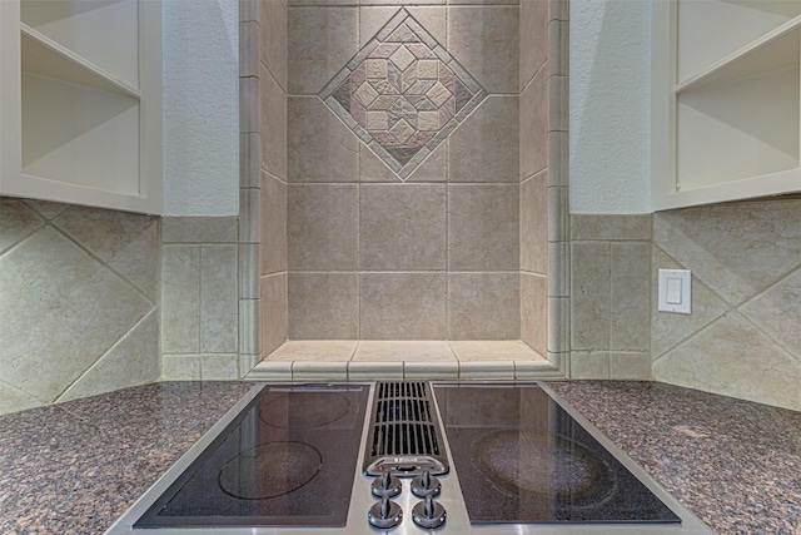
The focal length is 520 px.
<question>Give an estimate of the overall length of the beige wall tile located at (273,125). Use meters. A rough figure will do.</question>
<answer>0.3</answer>
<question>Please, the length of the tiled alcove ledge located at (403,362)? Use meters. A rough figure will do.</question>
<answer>0.8</answer>
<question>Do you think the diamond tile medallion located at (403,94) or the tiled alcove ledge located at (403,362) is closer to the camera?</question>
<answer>tiled alcove ledge</answer>
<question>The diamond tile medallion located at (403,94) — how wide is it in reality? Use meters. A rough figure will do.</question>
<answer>0.5</answer>
